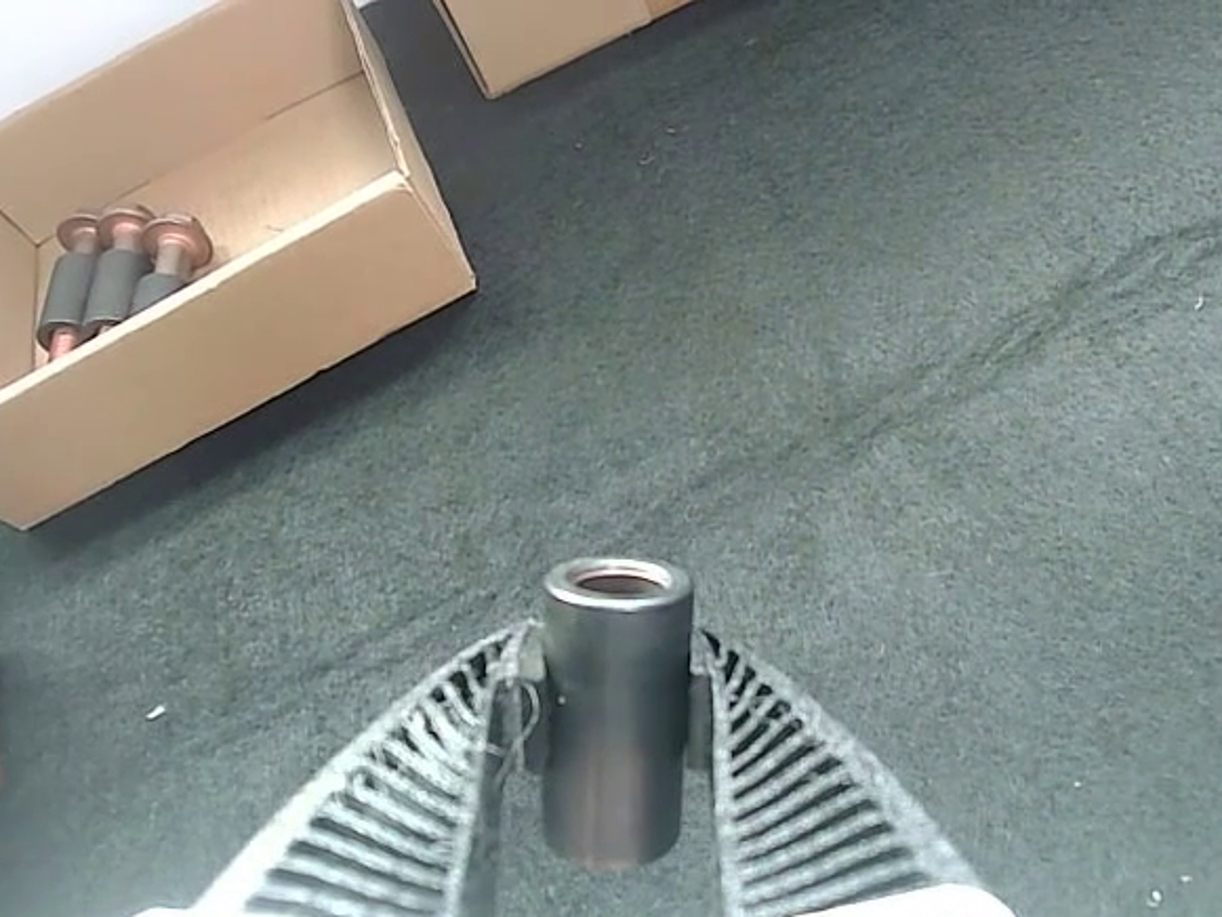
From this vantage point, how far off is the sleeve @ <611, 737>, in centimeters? 12.0
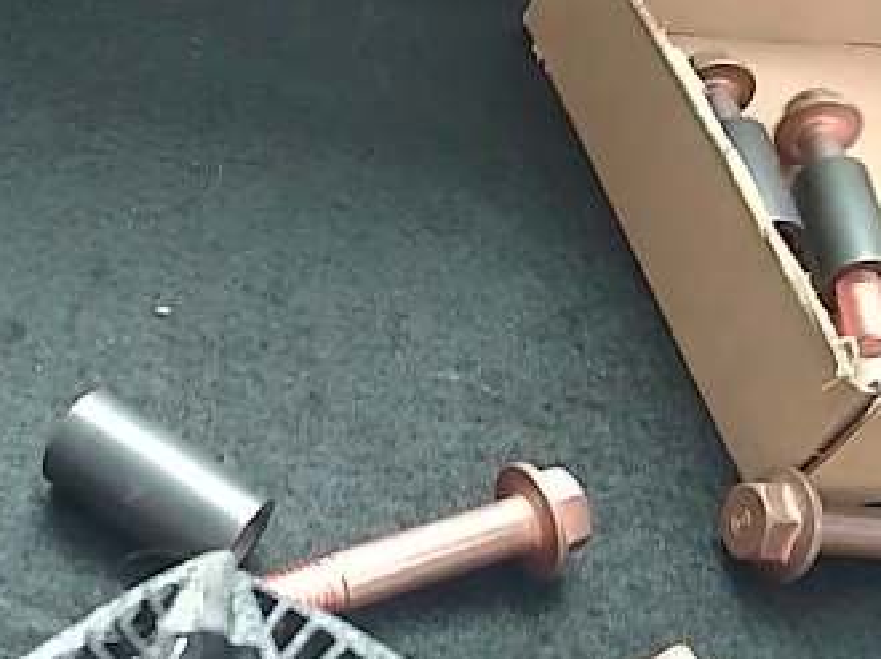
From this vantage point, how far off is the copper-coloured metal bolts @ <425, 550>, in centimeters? 18.8
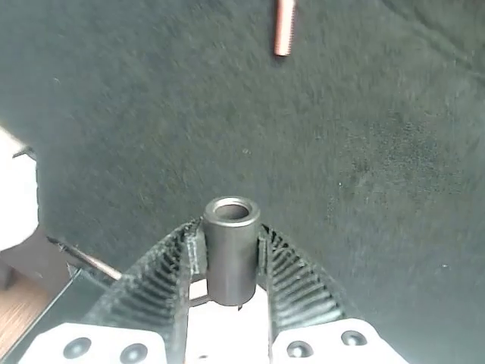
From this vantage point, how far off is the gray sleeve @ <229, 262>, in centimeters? 12.3
